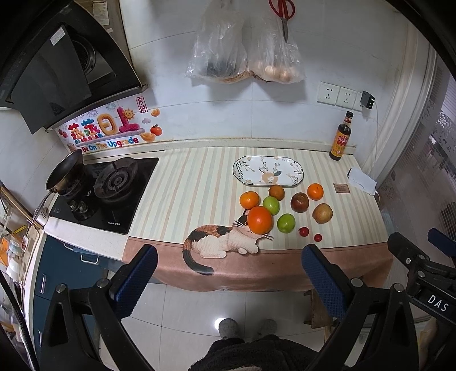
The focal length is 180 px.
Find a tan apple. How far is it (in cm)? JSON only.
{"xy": [322, 213], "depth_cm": 50.6}
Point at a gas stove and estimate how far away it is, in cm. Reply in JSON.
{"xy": [113, 185], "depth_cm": 67.8}
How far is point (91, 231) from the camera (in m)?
0.558
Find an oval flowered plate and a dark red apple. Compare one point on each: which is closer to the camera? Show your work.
Oval flowered plate: at (242, 168), depth ≈ 69.8 cm
Dark red apple: at (299, 202), depth ≈ 53.8 cm
Comparison: 53.8 < 69.8
Answer: dark red apple
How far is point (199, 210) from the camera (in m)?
0.599
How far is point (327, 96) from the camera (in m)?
0.541
